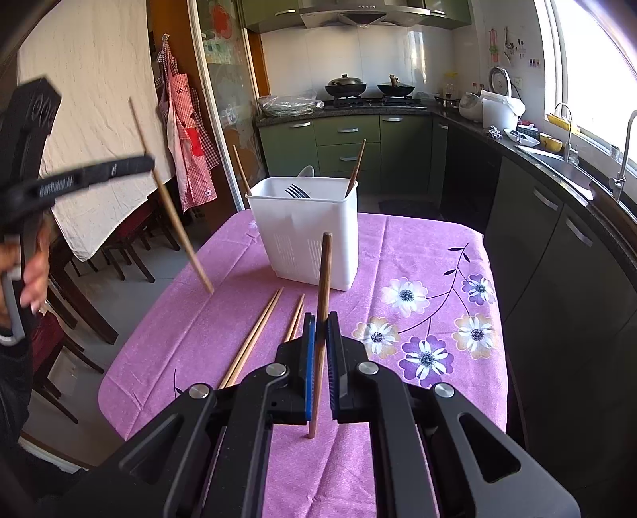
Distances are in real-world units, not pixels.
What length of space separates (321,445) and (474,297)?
297 millimetres

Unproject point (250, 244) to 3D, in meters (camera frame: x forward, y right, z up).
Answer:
(0.501, -0.139, 0.039)

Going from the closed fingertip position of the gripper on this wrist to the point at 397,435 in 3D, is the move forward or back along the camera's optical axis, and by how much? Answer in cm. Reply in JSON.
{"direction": "back", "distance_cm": 8.0}

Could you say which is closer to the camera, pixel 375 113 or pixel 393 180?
pixel 375 113

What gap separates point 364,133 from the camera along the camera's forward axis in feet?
5.062

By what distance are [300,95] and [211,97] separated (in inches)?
43.97

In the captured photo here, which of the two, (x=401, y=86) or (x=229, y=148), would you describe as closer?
(x=229, y=148)

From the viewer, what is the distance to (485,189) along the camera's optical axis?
926 millimetres

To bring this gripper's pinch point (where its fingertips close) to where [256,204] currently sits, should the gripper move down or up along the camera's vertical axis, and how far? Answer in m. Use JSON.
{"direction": "up", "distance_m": 0.114}

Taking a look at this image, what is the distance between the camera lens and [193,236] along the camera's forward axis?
195.1cm

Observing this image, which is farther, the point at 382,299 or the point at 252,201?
the point at 382,299

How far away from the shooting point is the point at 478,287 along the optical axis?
12.87 inches

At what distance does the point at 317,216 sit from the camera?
286 millimetres

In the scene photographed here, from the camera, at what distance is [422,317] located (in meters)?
0.312

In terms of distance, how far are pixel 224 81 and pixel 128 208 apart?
90.6 centimetres

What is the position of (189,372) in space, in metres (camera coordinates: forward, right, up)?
(0.291, -0.181, -0.156)

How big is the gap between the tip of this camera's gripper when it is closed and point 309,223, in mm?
191

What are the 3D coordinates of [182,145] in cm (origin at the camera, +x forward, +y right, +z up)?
(103.9, -70.4, 61.6)

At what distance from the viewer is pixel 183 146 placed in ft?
3.419

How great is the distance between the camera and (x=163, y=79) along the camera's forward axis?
0.840 meters

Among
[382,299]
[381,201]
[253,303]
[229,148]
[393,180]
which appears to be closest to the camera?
[382,299]

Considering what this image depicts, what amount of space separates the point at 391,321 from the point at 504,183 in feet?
2.954

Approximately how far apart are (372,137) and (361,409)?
180.1cm

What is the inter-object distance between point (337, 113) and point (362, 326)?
5.238 ft

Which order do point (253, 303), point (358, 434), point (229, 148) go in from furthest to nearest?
point (229, 148)
point (253, 303)
point (358, 434)

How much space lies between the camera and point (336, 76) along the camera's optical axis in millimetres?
1645

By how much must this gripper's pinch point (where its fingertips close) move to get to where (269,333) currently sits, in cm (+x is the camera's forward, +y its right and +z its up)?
(20.1, -6.7, -6.2)
